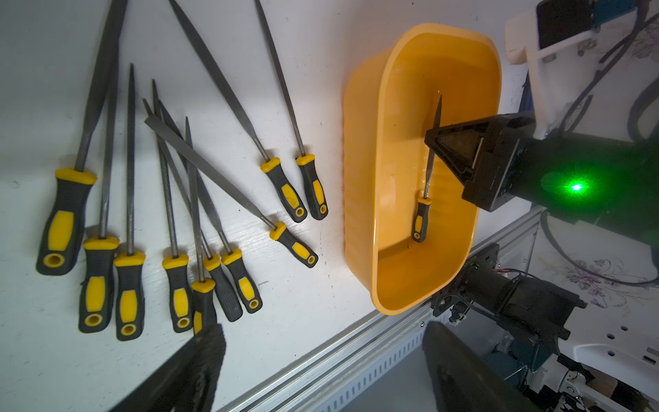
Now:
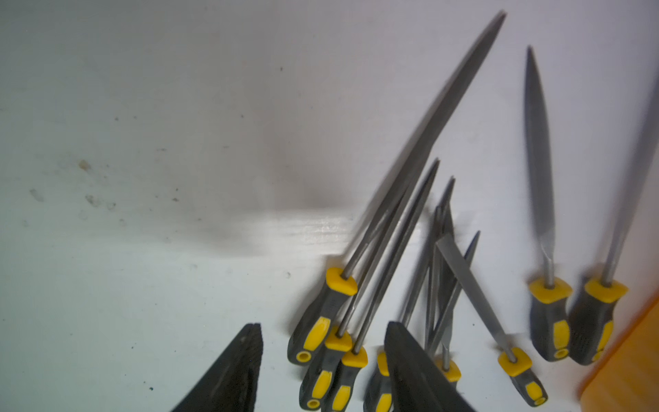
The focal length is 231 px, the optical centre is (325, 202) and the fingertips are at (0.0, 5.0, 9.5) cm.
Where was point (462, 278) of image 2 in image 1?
[190, 157]
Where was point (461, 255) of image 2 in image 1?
[179, 137]
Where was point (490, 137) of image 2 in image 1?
[168, 48]
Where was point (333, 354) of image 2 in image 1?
[97, 256]
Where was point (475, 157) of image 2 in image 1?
[164, 63]
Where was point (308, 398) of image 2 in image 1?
[84, 314]
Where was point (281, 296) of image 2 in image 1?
[16, 212]
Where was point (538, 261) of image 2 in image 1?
[258, 149]
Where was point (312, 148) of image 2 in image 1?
out of view
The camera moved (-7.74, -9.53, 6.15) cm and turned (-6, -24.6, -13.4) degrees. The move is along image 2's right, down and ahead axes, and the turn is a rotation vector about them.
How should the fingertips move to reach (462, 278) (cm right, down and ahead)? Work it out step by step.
In image 1: (190, 157)
Lens distortion: small
With the camera's turn undone = (190, 157) rotated by (6, 24.6, 13.4) degrees = (314, 122)
Shift in y = 122 − 278 = -156 px
Pixels from centre = 122 − 202 = -80 px
Depth = (focal length × move down − pixels from centre × move ahead) / shift = (231 × (-9.53) − (-80) × 6.15) / (-156) = (-2201.43 − (-492)) / (-156) = -1709.43 / (-156) = 11.0 cm
Right of the camera ≈ 6.5 cm
Down from the camera ≈ 3.4 cm
Offset = (right, down, depth) − fingertips = (6.5, 3.4, 11.0) − (0.0, 5.0, 9.5) = (6.5, -1.6, 1.5) cm
Between the fingers? no
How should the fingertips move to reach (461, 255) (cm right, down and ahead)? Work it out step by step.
In image 1: (179, 137)
Lens distortion: small
With the camera's turn undone = (179, 137) rotated by (6, 24.6, 13.4) degrees = (309, 103)
Shift in x = 309 − 461 = -152 px
Pixels from centre = 309 − 325 = -16 px
Depth = (focal length × move right − pixels from centre × move ahead) / shift = (231 × (-7.74) − (-16) × 6.15) / (-152) = (-1787.94 − (-98.4)) / (-152) = -1689.54 / (-152) = 11.1 cm
Right of the camera ≈ 6.5 cm
Down from the camera ≈ 2.4 cm
Offset = (right, down, depth) − fingertips = (6.5, 2.4, 11.1) − (0.0, 5.0, 9.5) = (6.5, -2.6, 1.6) cm
Between the fingers? no
